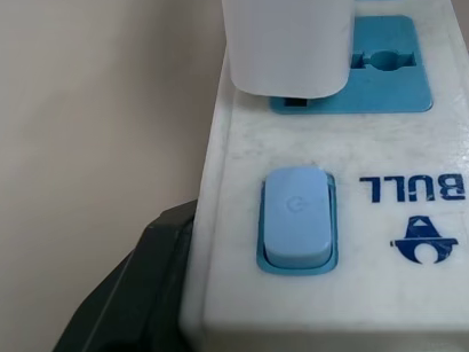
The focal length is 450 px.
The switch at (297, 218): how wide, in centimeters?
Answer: About 1 centimeter across.
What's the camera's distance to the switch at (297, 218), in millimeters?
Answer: The camera is 73 millimeters from the switch at (297, 218).
